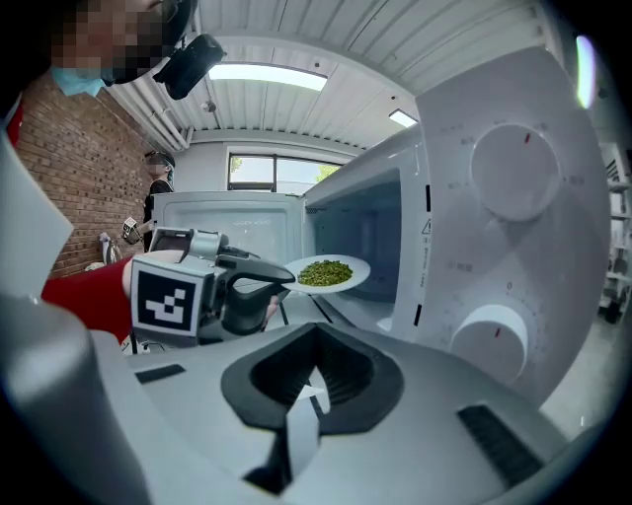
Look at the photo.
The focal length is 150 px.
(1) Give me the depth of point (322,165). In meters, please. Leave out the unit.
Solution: 2.69
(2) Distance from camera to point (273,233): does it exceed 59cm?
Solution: No
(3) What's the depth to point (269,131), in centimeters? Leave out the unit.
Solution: 200
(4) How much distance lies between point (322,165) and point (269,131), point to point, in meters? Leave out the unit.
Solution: 1.16
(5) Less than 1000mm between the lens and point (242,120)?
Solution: No
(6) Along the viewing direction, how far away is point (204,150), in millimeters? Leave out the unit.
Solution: 1825
